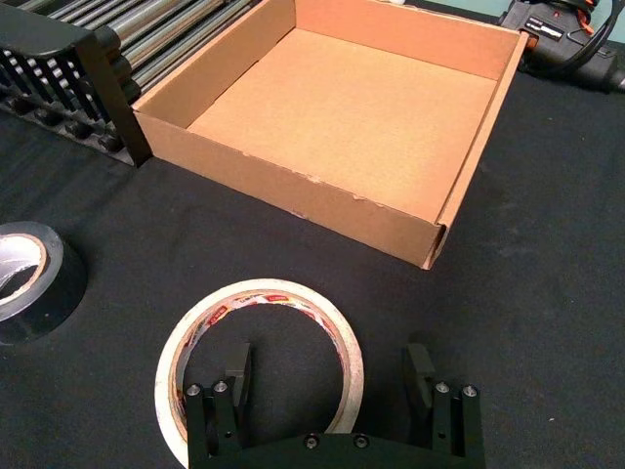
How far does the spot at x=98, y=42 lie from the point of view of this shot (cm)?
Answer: It's 19.8 cm away.
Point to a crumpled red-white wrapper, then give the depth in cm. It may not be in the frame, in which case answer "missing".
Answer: missing
